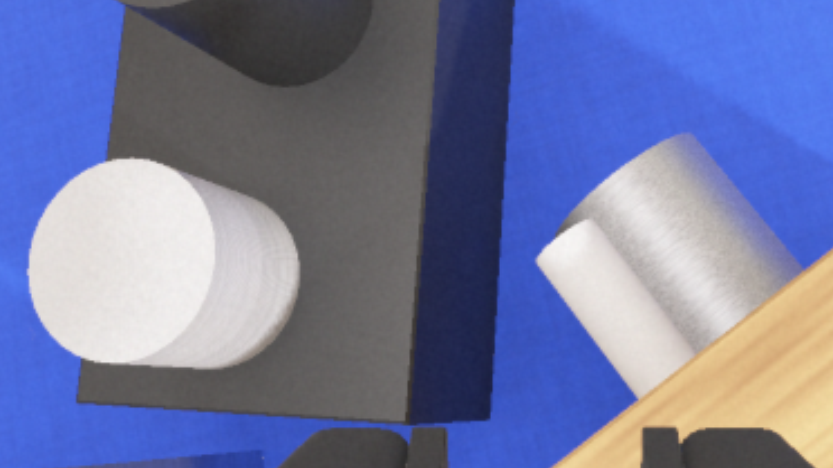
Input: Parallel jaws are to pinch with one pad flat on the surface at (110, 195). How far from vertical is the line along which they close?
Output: approximately 0°
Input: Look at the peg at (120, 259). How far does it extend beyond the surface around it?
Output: approximately 2.7 cm
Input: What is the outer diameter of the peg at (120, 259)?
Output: approximately 2.5 cm
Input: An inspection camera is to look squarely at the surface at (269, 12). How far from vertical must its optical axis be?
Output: approximately 90°
